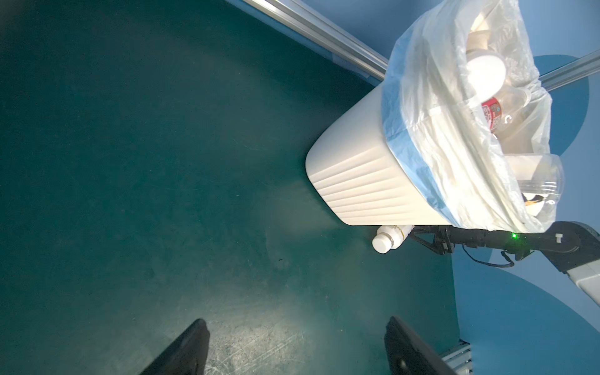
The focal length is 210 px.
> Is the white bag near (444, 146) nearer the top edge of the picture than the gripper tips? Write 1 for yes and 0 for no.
1
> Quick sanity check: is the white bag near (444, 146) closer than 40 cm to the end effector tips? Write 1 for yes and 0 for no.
1
